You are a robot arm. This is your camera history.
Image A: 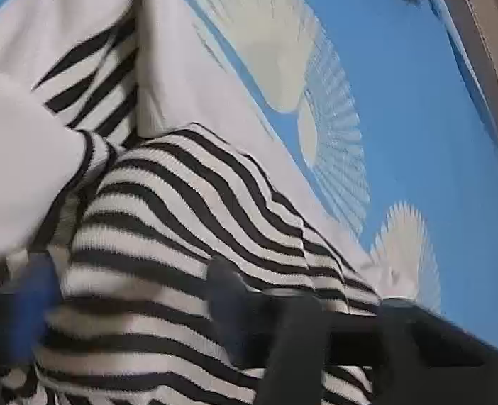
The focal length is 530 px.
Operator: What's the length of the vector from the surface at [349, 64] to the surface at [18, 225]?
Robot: about 40.5 cm
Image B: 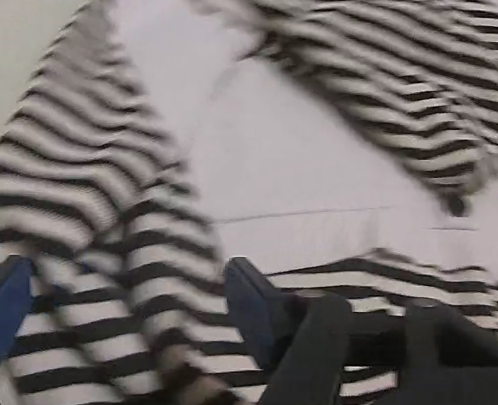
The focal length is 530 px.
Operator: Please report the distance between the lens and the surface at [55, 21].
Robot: about 28.1 cm
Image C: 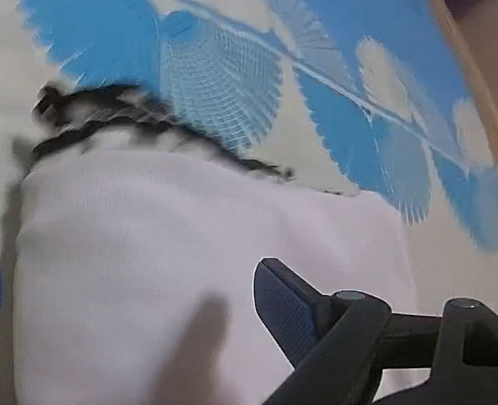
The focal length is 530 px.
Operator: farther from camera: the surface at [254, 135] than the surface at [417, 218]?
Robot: no
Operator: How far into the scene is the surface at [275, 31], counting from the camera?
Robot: about 54.2 cm
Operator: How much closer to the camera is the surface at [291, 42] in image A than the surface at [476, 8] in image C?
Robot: 97.2 cm
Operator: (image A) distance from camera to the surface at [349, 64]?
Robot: about 52.7 cm
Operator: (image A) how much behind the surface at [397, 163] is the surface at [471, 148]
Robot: about 33.3 cm
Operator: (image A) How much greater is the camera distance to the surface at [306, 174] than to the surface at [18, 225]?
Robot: about 21.1 cm
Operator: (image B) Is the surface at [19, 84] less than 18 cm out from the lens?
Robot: no
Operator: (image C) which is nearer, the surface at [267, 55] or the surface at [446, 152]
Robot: the surface at [267, 55]
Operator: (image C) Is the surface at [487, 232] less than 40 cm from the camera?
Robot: no
